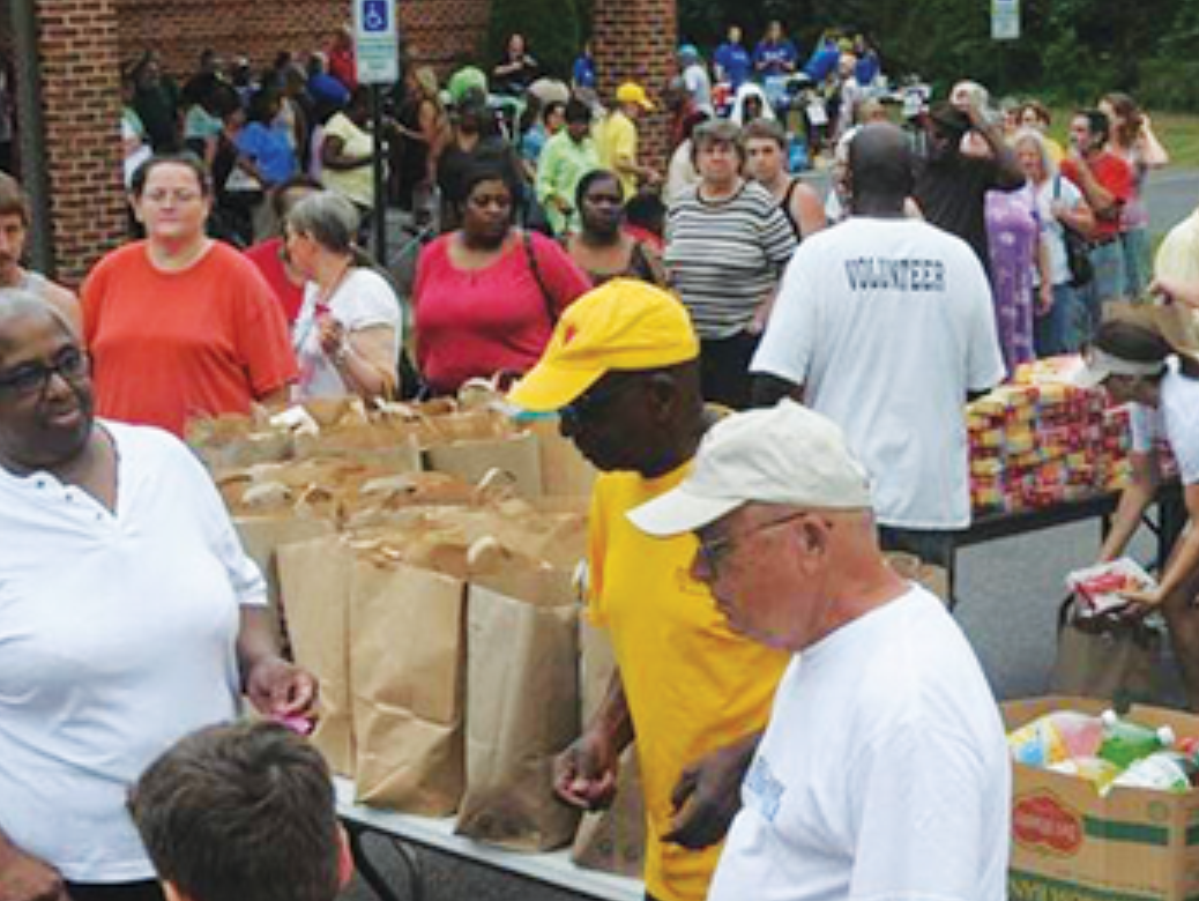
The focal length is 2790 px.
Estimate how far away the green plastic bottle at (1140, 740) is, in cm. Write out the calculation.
Endpoints: (1105, 725), (1169, 749)
Real span ≈ 13.4 cm
Apparent span = √((1169 - 1105)² + (749 - 725)²) = 68 px
Distance = focal length × real span / apparent span = 2790 × 13.4 / 68 = 549.8 cm
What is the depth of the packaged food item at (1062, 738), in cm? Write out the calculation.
Endpoints: (1010, 748), (1104, 728)
Real span ≈ 19.4 cm
Apparent span = √((1104 - 1010)² + (748 - 728)²) = 96 px
Distance = focal length × real span / apparent span = 2790 × 19.4 / 96 = 563.8 cm
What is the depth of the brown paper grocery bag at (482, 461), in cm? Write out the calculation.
Endpoints: (424, 451), (541, 479)
Real span ≈ 34.8 cm
Apparent span = √((541 - 424)² + (479 - 451)²) = 120 px
Distance = focal length × real span / apparent span = 2790 × 34.8 / 120 = 809.1 cm
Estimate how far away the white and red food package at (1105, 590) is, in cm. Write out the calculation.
Endpoints: (1070, 597), (1153, 577)
Real span ≈ 25.8 cm
Apparent span = √((1153 - 1070)² + (597 - 577)²) = 85 px
Distance = focal length × real span / apparent span = 2790 × 25.8 / 85 = 846.8 cm
